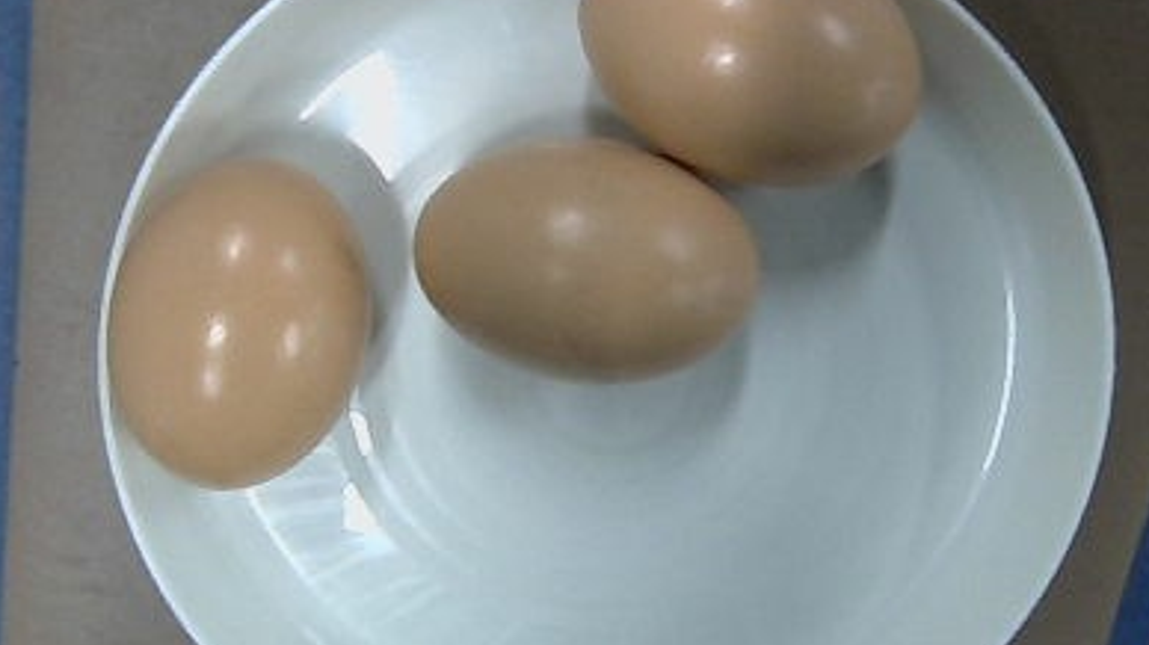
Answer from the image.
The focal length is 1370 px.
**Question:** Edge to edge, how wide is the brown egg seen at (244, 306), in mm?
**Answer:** roughly 48 mm

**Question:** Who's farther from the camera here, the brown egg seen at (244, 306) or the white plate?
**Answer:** The white plate is more distant.

